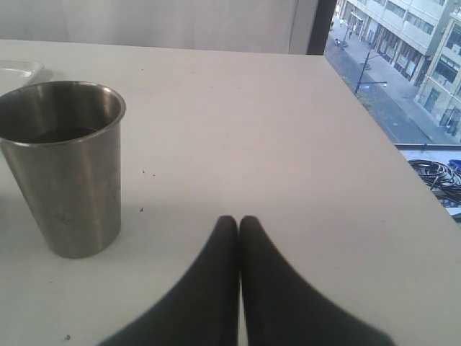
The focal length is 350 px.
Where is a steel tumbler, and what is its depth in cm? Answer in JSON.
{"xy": [63, 166], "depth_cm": 23.6}
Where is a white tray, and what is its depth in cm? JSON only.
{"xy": [18, 72], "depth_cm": 57.6}
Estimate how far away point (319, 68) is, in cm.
69.1
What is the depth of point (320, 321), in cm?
6.1
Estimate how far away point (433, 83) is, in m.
1.918
